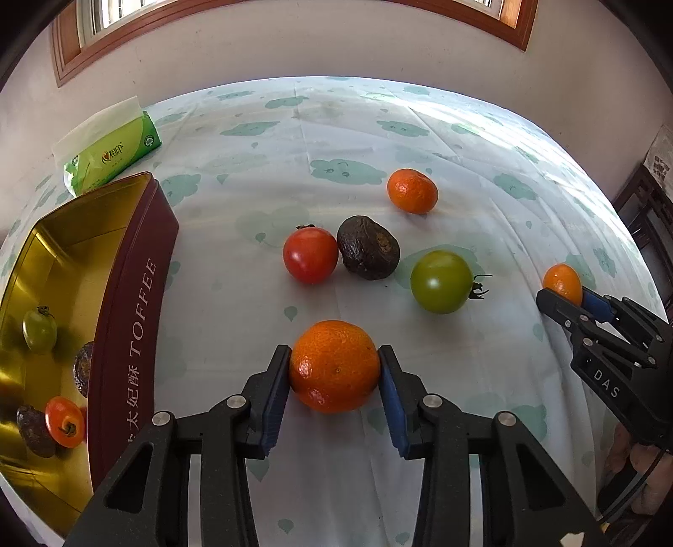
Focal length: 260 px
<question>Let me check the distance from the spot at pixel 267,259 to the mandarin at 334,365. [cm]</question>
<answer>8.9</answer>
<question>What distance is there between the spot at pixel 247,430 and the spot at pixel 427,411? [cm]</question>
<answer>5.7</answer>
<question>What depth would a depth sensor at the camera report for the spot at pixel 267,259? [cm]</question>
<answer>15.9</answer>
<question>Which of the spot at pixel 247,430 and the spot at pixel 205,269 is the camera farther from?</question>
<answer>spot at pixel 205,269</answer>
<question>what is distance of the mandarin at 334,365 to the camera
[cm]</question>
<answer>9.6</answer>
<question>Please compute the straight-line distance between the spot at pixel 371,418 and the spot at pixel 205,269. [cm]</question>
<answer>13.2</answer>
<question>Quick one: depth of the spot at pixel 358,239? [cm]</question>
<answer>13.5</answer>
<question>So how far away from us is the spot at pixel 371,418 in this picture? [cm]</question>
<answer>11.5</answer>
